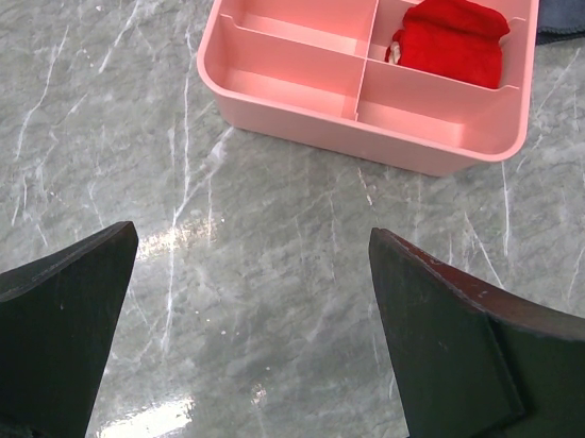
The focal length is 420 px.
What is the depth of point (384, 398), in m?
0.323
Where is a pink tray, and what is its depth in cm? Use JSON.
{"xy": [311, 2], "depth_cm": 35.4}
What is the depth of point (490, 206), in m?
0.362
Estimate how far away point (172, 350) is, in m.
0.322
